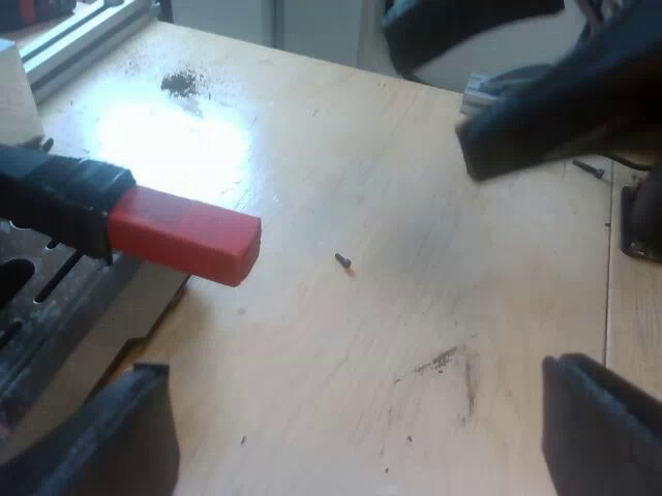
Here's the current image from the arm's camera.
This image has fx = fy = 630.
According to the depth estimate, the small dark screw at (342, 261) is 414 millimeters from the camera.
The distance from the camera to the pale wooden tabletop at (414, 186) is 482 millimeters.
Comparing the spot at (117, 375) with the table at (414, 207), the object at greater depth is the table at (414, 207).
